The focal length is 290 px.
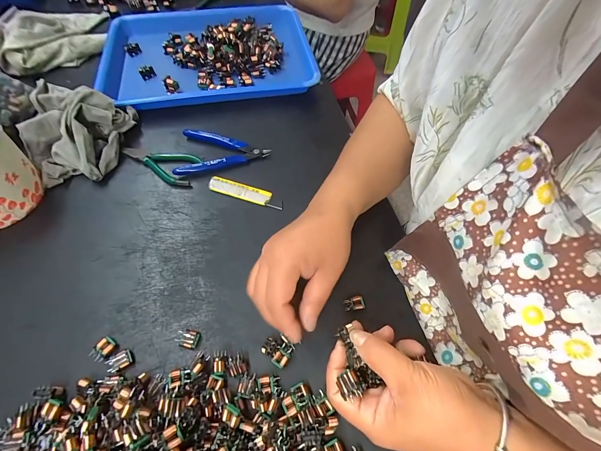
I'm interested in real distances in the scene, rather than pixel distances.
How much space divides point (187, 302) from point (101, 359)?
0.277 feet

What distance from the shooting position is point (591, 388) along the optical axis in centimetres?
15.1

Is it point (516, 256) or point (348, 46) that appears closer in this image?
point (516, 256)

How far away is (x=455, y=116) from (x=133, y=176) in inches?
14.51

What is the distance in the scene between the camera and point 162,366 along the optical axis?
0.264m

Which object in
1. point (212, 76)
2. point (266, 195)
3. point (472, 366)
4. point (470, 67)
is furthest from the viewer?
point (212, 76)

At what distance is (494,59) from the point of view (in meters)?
0.198

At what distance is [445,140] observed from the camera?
24.8 centimetres

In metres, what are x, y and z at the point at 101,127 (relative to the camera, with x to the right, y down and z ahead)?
(-0.260, -0.127, 0.373)

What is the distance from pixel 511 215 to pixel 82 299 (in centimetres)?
38.4

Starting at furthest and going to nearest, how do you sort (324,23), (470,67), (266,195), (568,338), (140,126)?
(324,23) → (140,126) → (266,195) → (470,67) → (568,338)

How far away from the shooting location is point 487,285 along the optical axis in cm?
19.5

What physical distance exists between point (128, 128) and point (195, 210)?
0.551 feet

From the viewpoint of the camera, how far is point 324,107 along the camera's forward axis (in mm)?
438

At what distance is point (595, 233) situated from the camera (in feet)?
0.474

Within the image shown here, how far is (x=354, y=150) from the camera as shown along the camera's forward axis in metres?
0.327

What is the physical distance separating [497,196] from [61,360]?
1.283 ft

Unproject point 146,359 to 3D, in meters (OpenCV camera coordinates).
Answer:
(-0.143, 0.125, 0.265)

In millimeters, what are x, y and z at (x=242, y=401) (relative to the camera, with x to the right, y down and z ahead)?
(-50, 152, 248)

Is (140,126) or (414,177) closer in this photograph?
(414,177)

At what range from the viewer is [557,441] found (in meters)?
0.181

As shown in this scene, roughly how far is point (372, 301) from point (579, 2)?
0.266m

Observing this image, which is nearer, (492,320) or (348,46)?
(492,320)
